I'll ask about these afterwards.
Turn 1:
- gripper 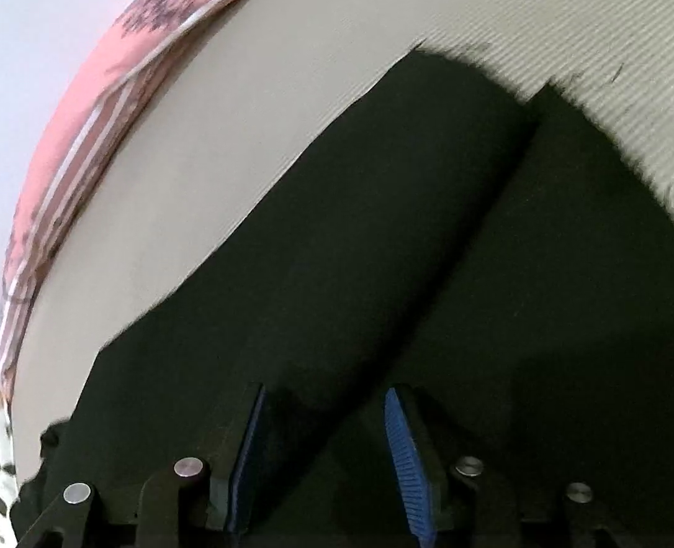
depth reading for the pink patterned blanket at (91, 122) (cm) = 32.1
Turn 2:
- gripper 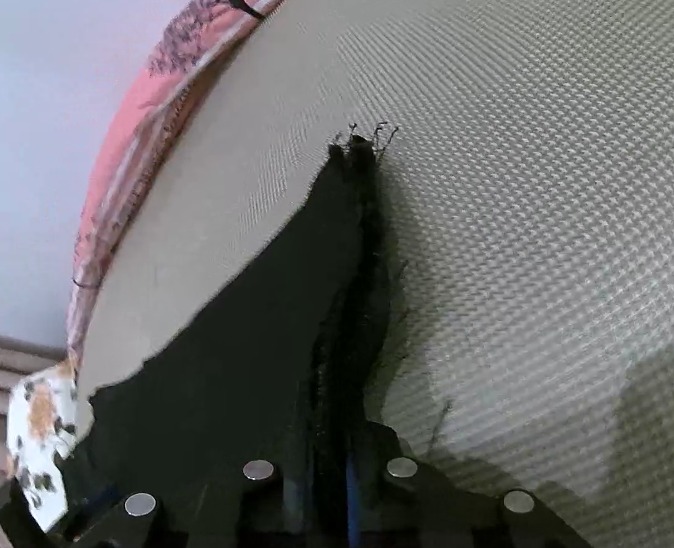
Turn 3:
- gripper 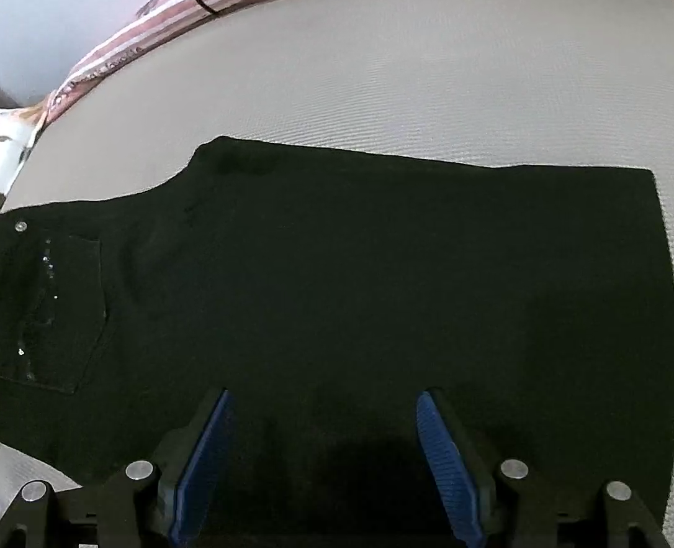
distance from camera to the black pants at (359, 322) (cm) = 16.6
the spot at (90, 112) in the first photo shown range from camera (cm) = 31.3
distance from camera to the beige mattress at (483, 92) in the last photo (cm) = 21.6
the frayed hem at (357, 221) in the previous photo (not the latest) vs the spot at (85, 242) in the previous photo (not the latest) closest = frayed hem at (357, 221) in the previous photo (not the latest)
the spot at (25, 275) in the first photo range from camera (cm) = 43.2
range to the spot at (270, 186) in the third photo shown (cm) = 21.4
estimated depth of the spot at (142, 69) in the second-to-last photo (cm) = 39.6
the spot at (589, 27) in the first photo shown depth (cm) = 11.2
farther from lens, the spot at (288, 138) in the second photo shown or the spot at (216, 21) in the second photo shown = spot at (216, 21) in the second photo shown
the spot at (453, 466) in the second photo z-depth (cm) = 10.0
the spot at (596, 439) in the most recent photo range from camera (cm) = 11.3
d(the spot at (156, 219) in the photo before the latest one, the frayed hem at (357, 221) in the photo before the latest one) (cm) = 35.4
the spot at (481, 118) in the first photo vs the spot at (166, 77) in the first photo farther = spot at (166, 77) in the first photo
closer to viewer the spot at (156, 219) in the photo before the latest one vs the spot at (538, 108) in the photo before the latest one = spot at (538, 108) in the photo before the latest one
